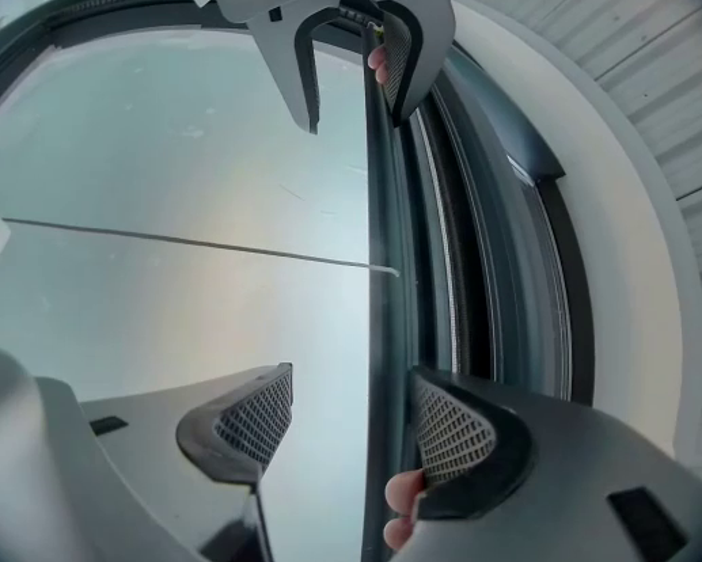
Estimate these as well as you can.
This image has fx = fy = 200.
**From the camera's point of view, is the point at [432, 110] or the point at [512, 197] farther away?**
The point at [432, 110].

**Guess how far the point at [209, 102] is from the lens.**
It's 146 mm away.

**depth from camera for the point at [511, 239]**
Roughly 95 mm.

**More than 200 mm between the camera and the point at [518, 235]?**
No.

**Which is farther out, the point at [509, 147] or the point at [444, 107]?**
The point at [509, 147] sits farther back.

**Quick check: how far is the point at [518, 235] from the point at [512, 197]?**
Around 28 mm.

